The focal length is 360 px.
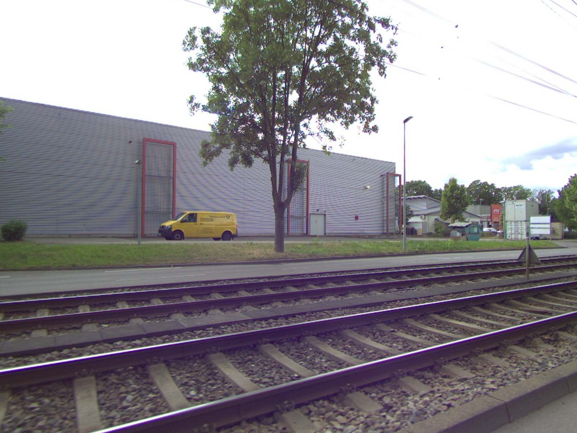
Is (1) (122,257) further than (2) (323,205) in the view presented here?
No

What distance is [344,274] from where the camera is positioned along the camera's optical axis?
9916 millimetres

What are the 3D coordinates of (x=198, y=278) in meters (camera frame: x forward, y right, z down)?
(10.04, -2.53, 1.69)

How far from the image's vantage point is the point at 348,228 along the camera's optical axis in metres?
42.5

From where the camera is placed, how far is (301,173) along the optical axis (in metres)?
18.6

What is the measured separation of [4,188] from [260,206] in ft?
65.9

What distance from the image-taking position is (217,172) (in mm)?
32571

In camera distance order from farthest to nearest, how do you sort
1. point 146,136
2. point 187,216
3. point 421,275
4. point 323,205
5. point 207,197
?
point 323,205 > point 207,197 > point 146,136 > point 187,216 > point 421,275

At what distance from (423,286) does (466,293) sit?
864mm

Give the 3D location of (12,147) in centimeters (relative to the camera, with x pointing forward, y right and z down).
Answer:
(2351, -1860, -446)

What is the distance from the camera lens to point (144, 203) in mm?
28665

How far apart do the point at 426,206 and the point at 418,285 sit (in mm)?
73270

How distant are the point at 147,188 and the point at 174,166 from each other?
2999 mm

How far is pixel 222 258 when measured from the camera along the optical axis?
1640cm

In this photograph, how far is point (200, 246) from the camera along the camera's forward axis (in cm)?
1774

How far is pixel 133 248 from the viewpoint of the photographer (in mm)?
16405

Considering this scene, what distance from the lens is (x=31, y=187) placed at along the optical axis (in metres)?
24.1

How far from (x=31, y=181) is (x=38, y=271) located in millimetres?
15343

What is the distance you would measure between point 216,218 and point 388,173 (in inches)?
1143

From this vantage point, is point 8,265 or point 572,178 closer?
point 8,265

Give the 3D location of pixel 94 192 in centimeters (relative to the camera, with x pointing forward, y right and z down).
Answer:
(2645, -1458, -175)

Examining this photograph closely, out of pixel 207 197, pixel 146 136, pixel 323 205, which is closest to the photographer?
pixel 146 136

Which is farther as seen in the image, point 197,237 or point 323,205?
point 323,205
